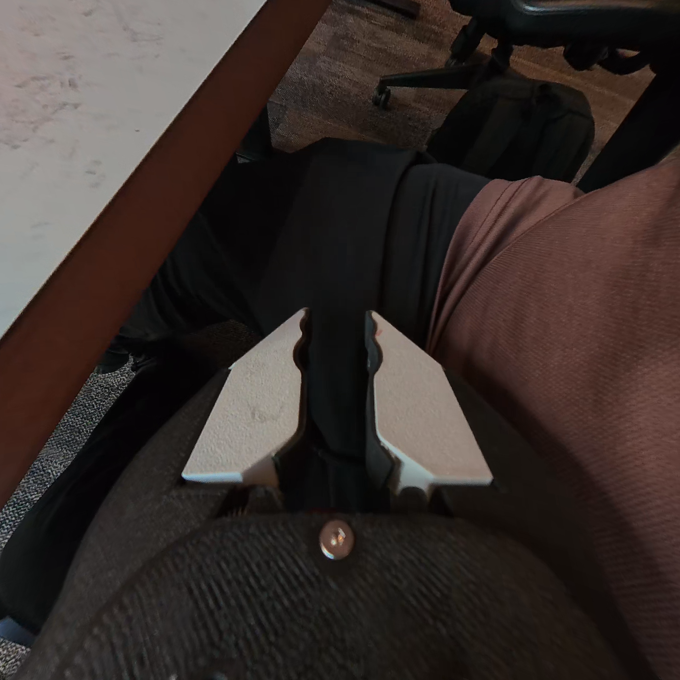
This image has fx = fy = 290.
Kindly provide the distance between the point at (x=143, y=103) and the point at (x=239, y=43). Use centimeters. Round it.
~5 cm

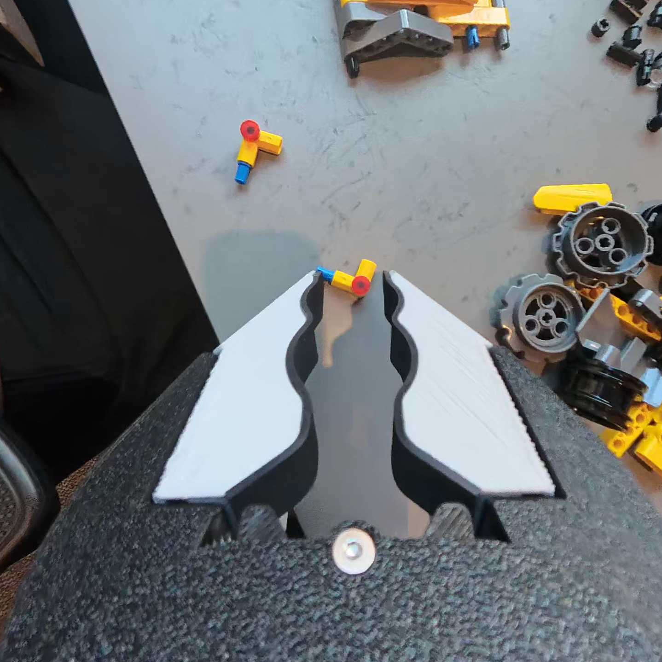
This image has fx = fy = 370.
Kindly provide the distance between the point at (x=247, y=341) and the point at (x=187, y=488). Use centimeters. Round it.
~4 cm

